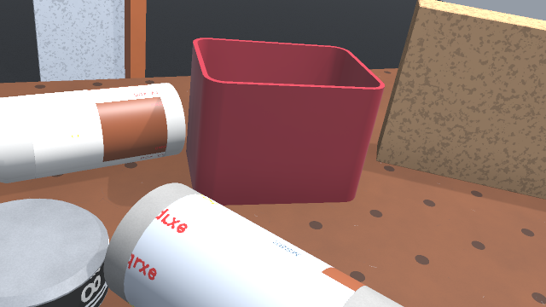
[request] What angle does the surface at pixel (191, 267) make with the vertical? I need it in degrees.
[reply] 48
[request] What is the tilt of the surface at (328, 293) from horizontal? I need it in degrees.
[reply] 3
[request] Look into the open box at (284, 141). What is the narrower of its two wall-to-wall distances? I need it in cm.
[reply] 8.6
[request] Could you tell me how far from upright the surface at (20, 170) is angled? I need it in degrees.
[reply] 17
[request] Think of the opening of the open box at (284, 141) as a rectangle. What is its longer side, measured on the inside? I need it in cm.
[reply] 12.5
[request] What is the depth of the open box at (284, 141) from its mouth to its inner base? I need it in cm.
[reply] 9.4
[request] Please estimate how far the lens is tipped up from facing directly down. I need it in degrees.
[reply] 61
